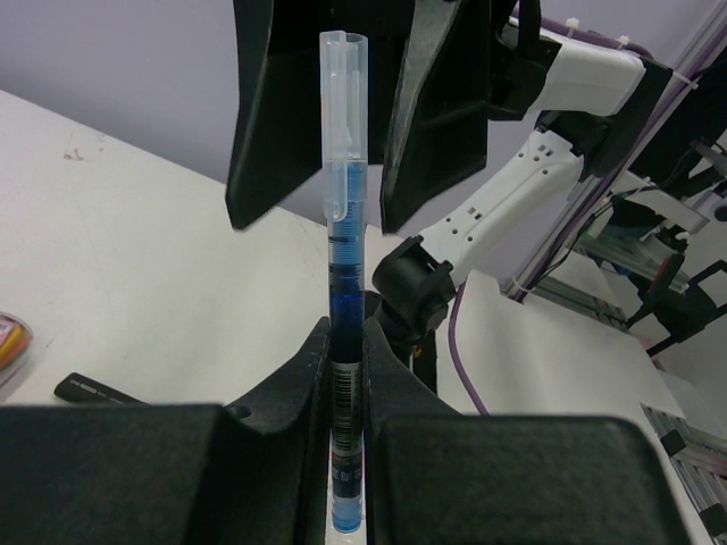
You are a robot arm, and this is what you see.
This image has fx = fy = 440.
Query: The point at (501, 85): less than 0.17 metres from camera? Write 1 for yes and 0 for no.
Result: 0
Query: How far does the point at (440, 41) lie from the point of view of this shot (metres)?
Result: 0.133
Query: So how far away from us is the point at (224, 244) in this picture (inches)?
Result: 23.9
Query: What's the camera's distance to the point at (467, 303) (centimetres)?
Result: 74.4
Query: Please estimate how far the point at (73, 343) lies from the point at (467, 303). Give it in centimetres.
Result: 55.4
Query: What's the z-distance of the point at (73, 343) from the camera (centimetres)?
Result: 40.5
